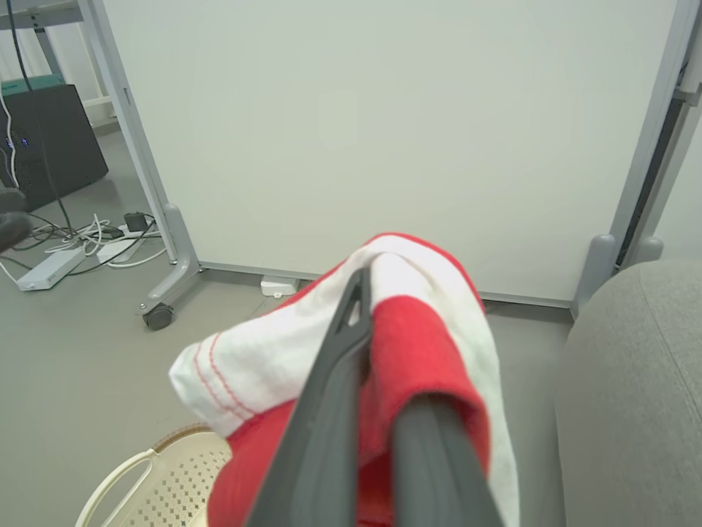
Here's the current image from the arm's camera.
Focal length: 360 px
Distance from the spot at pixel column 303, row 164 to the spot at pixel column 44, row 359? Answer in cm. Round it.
About 73 centimetres.
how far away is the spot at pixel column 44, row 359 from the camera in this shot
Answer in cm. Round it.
82 centimetres from the camera.
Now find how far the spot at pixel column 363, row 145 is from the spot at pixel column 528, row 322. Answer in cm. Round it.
approx 52 centimetres
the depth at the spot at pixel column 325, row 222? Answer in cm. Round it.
78 centimetres.
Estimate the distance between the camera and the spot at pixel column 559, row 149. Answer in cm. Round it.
Close to 56 centimetres.
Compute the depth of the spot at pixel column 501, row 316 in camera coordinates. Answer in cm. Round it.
Around 79 centimetres.
